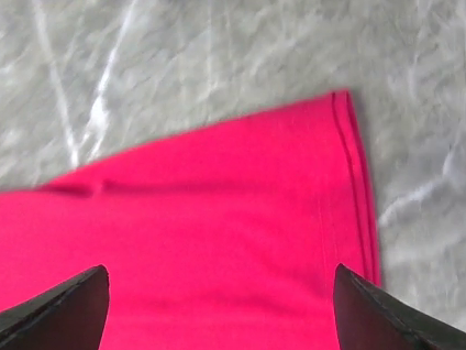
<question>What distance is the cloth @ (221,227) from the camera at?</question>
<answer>Roughly 25.3 cm</answer>
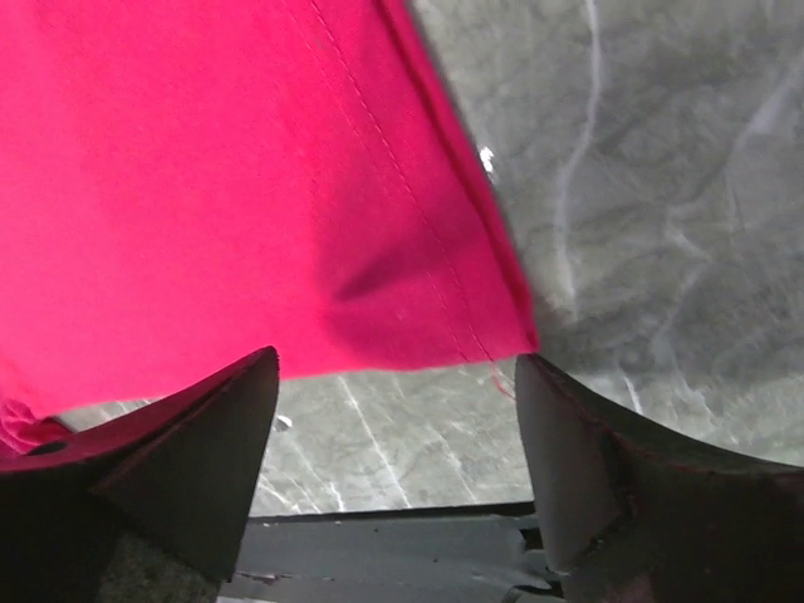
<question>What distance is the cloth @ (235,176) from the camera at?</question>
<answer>Roughly 14.2 cm</answer>
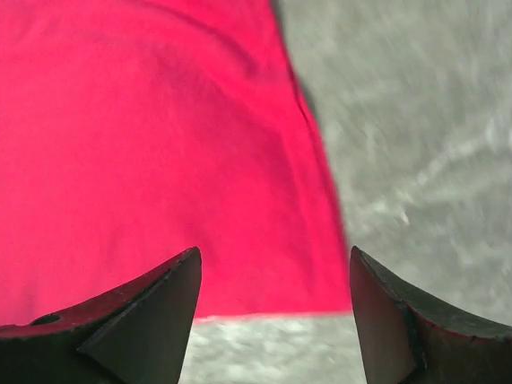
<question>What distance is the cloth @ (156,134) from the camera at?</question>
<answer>Roughly 29.1 cm</answer>
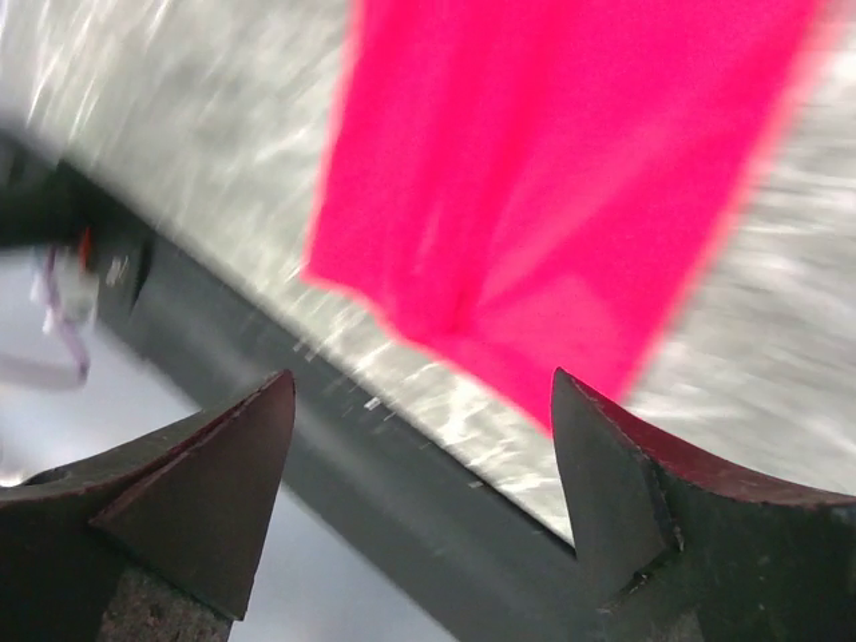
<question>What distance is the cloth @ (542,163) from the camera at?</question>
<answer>Roughly 23.4 cm</answer>
